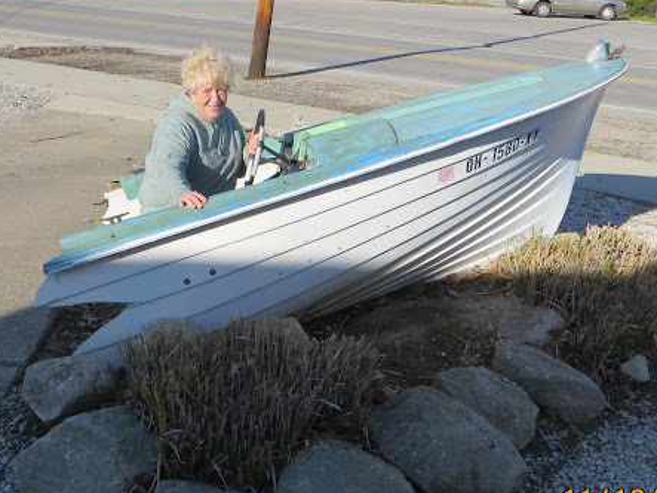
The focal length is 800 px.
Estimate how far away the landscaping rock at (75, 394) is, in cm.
320.1
